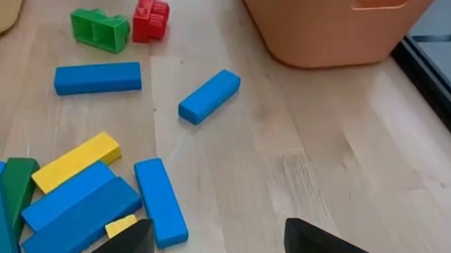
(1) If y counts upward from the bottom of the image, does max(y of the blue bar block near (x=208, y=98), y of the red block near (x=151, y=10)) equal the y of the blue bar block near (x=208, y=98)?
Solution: No.
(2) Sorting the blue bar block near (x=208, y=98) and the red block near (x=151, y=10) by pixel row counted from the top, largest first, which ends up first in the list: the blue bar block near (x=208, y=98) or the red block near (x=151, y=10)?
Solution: The blue bar block.
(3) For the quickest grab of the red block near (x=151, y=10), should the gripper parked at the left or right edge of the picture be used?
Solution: Left.
